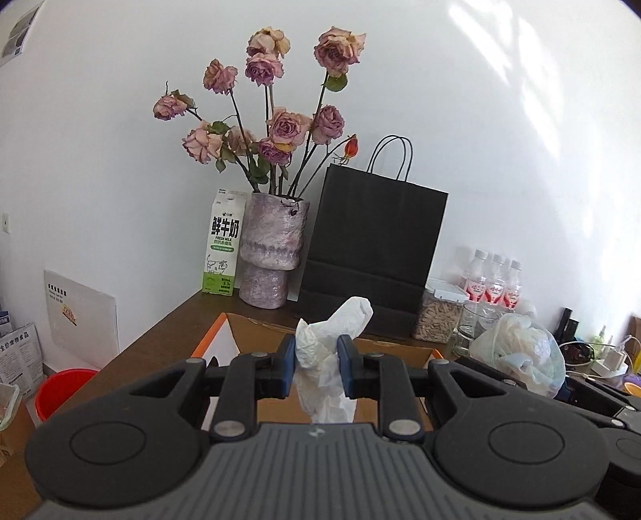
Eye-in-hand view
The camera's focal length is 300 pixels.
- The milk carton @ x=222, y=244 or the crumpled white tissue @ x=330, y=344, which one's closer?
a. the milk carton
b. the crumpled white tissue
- b
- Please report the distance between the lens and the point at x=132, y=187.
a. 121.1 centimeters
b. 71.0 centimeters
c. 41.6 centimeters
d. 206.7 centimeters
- b
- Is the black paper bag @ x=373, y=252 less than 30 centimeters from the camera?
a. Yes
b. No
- b
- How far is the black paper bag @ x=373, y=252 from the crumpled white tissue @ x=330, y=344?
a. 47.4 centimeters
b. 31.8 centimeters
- a
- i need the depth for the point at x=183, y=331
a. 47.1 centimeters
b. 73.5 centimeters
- a
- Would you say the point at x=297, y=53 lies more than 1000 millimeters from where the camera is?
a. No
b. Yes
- a
